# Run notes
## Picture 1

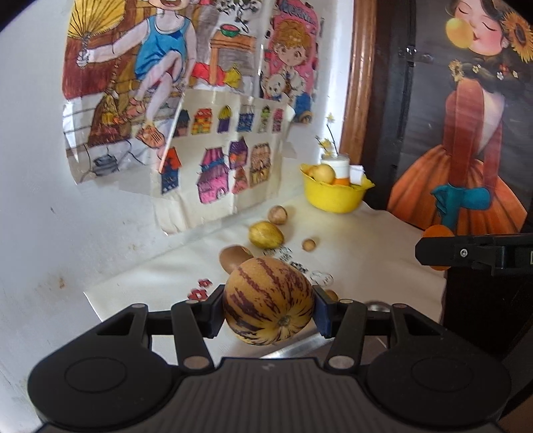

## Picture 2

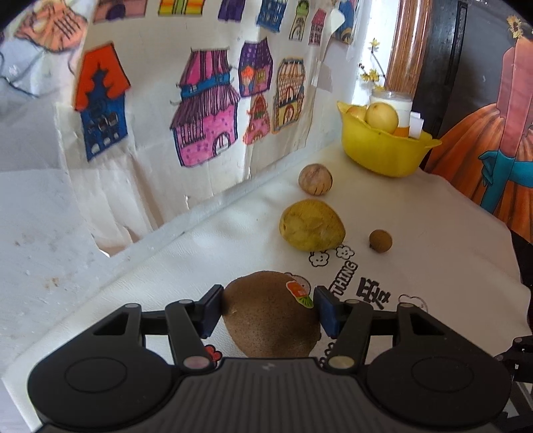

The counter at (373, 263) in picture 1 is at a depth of 489 millimetres.
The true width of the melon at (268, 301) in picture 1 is 46 millimetres.
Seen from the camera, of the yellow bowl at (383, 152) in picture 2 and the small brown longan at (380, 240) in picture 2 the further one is the yellow bowl.
